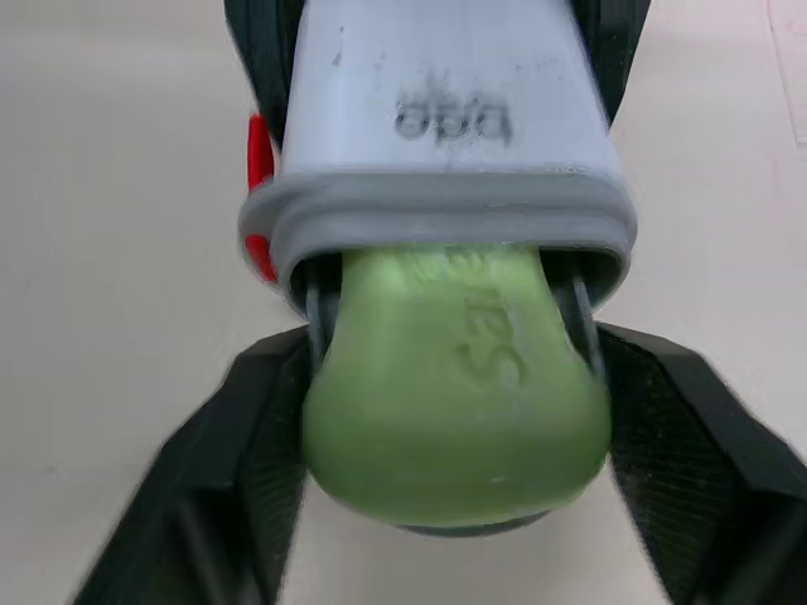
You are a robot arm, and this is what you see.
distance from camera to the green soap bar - 6.9 centimeters.
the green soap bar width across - 4.5 centimeters.
